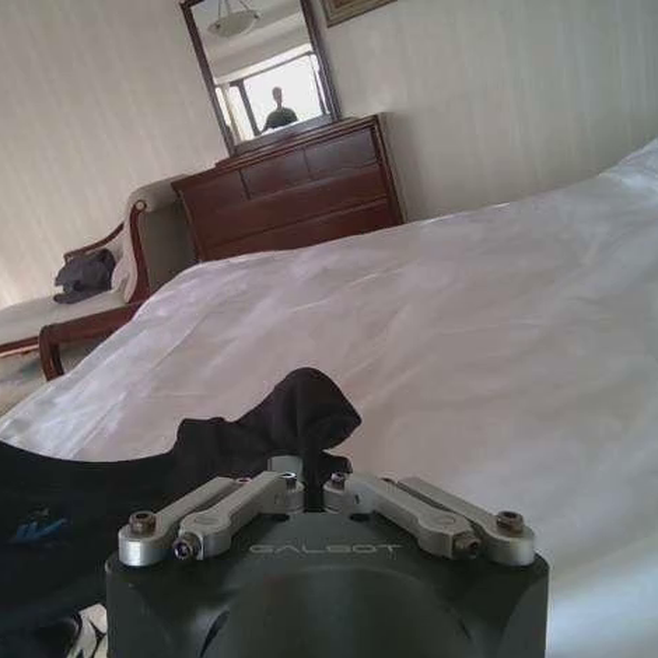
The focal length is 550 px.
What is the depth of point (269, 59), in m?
3.07
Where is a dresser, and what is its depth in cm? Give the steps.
Location: (315, 188)
Edge pixels: (187, 218), (390, 167)
Apparent span = √((390 − 187)² + (218 − 167)²) = 209 px
Physical span ≈ 113.4 cm
Depth = focal length × physical span / apparent span = 550 × 113.4 / 209 = 298.4 cm
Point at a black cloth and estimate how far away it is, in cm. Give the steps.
Location: (84, 276)
Edge pixels: (56, 285), (113, 266)
Apparent span = √((113 − 56)² + (285 − 266)²) = 60 px
Physical span ≈ 38.1 cm
Depth = focal length × physical span / apparent span = 550 × 38.1 / 60 = 349.2 cm
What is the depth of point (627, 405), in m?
0.46
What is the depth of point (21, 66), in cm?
345.0
